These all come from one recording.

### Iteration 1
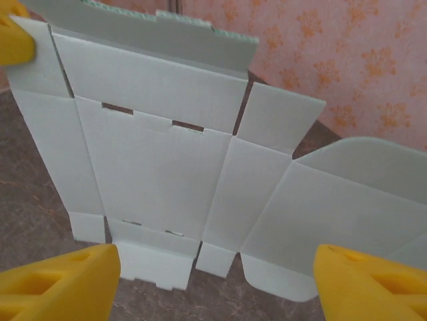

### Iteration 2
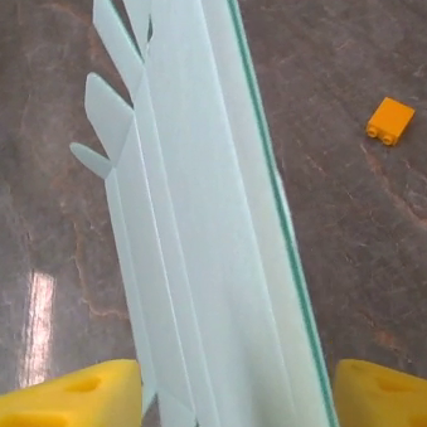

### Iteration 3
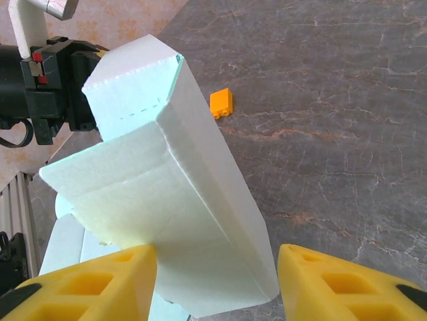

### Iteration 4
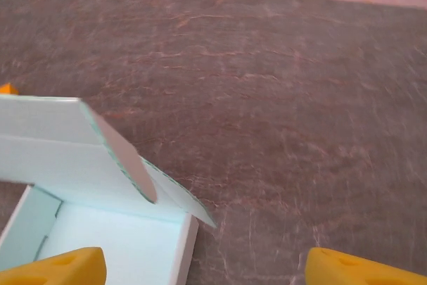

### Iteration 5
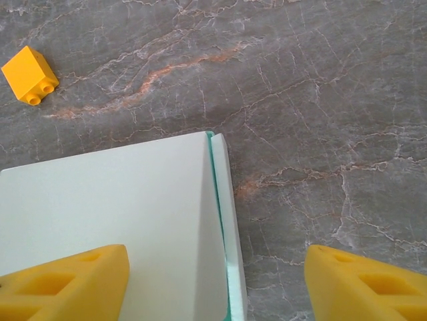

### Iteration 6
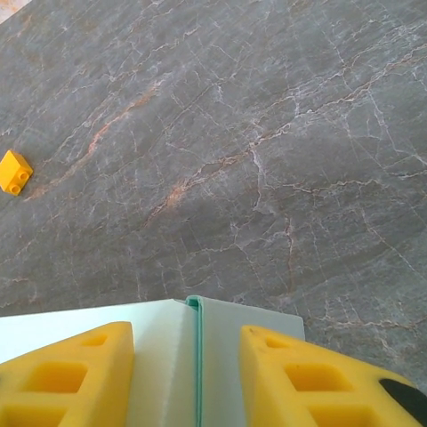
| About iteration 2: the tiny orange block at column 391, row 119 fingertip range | 42 cm |
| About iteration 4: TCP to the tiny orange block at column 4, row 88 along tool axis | 30 cm |
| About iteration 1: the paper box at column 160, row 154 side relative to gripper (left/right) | left |
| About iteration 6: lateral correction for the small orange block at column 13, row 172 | left |
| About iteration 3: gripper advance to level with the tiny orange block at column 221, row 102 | 32 cm |
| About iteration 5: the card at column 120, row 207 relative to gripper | left 4 cm / up 0 cm / forward 2 cm |
